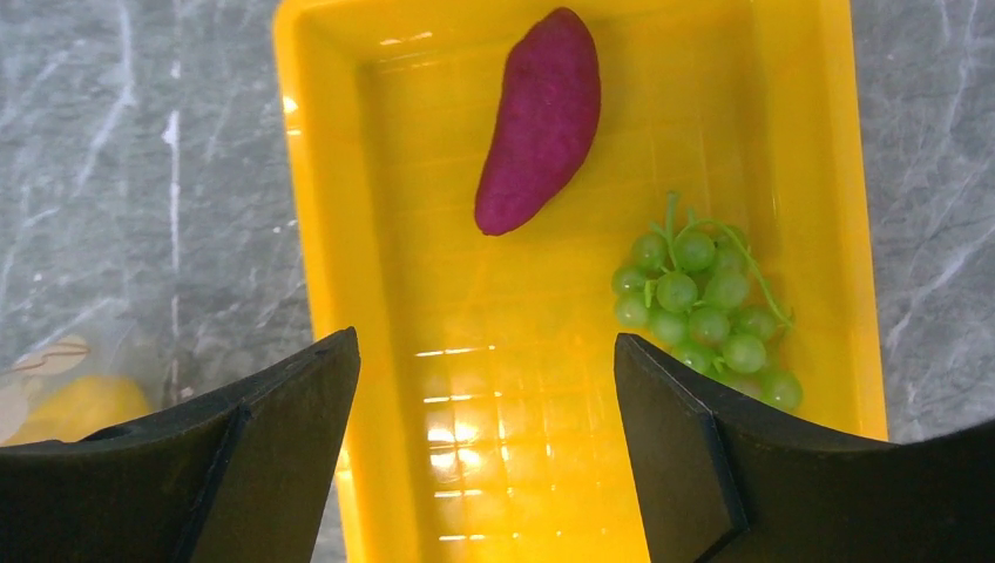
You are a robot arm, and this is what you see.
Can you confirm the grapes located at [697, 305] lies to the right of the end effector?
Yes.
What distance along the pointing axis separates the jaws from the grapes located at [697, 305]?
6.3 cm.
